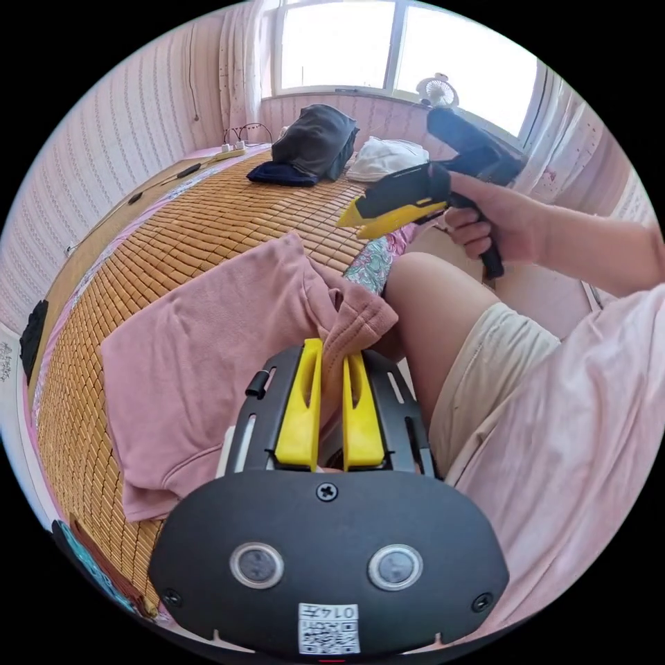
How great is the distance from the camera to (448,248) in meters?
1.255

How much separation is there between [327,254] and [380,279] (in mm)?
113

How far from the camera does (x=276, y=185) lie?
0.488 metres

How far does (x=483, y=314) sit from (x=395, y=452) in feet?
0.778

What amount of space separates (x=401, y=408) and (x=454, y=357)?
18.8 cm

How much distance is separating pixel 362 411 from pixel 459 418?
189mm

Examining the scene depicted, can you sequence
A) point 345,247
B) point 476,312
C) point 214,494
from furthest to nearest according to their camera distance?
point 345,247 → point 476,312 → point 214,494

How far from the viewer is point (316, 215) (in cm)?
40.8

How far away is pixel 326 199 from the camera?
0.444 metres

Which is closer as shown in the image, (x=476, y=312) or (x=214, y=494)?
(x=214, y=494)

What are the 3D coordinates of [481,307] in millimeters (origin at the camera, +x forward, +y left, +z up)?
(219, -197, 42)

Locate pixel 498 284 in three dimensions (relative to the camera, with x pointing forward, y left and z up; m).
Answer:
(1.046, -1.132, 0.381)

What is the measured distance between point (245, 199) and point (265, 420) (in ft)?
2.052

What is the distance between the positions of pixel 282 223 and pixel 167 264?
293 millimetres

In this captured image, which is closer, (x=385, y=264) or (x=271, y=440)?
(x=271, y=440)

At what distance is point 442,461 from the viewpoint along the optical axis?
0.665 ft

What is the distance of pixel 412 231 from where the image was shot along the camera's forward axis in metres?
0.475

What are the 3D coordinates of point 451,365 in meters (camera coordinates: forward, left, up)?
(0.220, -0.146, -0.033)

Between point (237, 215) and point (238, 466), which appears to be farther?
point (237, 215)

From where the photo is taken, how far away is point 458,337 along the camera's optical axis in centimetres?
22.2

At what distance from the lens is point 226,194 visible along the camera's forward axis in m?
0.470

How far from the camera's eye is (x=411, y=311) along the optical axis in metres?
0.297

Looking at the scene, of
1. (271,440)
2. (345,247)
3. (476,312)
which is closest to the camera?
(271,440)
